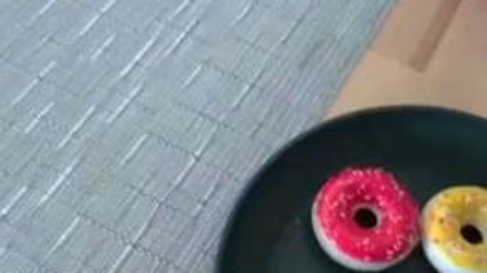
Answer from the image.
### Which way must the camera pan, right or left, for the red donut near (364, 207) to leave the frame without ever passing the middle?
left

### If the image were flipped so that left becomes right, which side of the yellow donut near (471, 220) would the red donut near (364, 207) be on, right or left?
right

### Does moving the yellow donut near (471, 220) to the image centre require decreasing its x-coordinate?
yes

